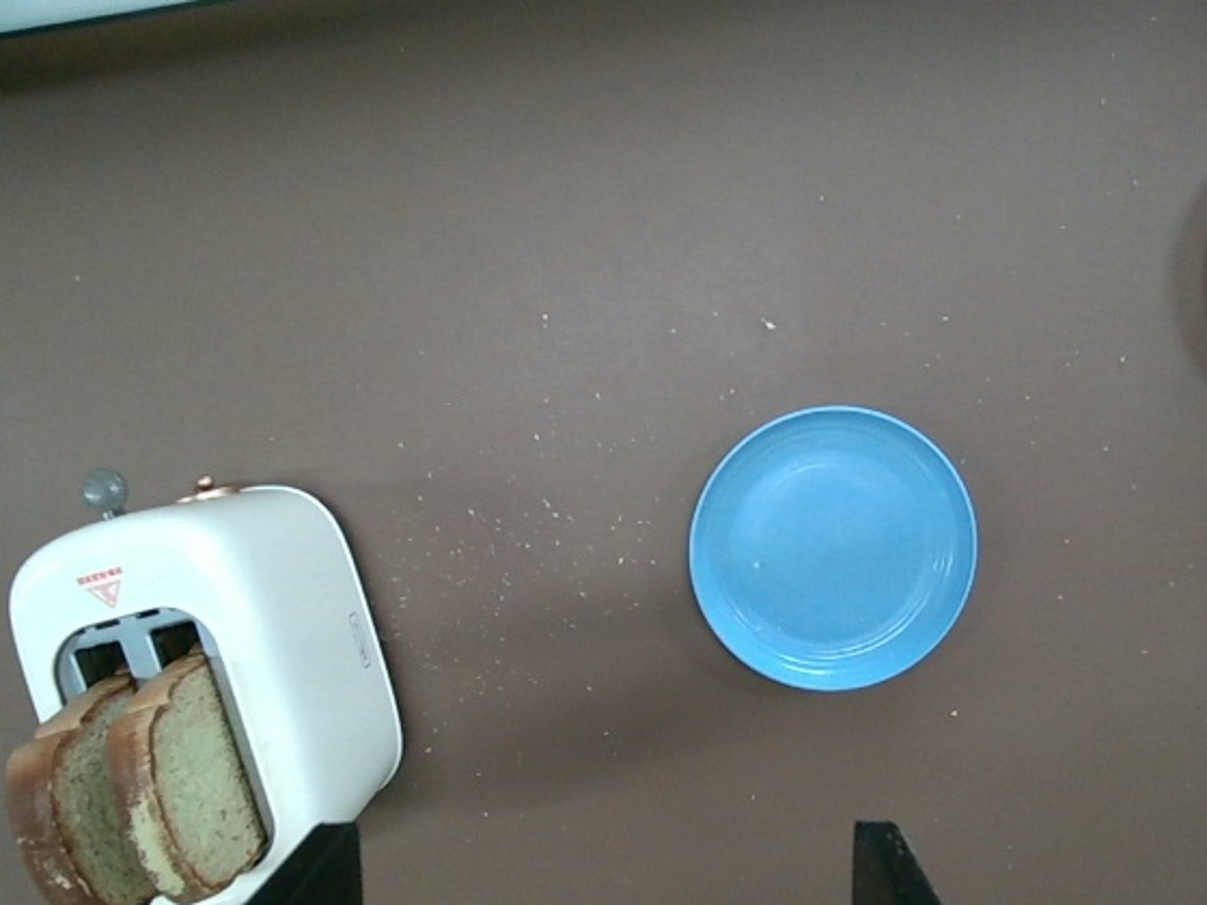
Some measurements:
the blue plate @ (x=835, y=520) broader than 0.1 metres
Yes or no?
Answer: yes
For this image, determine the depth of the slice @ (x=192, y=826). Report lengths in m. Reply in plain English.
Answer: Around 0.389 metres.
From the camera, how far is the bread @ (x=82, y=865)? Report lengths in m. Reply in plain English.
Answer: Maybe 0.376 metres.
